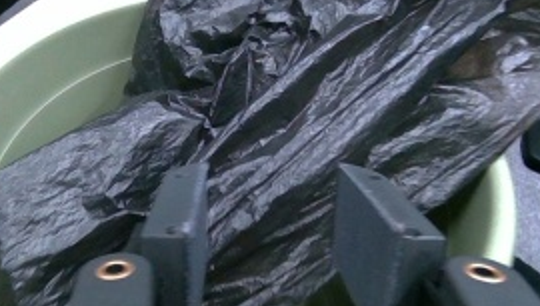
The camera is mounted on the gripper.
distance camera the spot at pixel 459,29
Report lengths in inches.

6.6 in or so.

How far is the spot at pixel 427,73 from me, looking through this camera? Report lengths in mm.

Roughly 162 mm from the viewpoint.

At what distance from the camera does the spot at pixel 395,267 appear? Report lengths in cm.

Roughly 7.4 cm from the viewpoint.

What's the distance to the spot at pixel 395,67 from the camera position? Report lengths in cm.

That's 16.5 cm.

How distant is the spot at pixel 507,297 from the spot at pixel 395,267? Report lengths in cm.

Straight line: 1.7 cm.

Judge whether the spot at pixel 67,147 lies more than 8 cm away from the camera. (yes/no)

Yes.

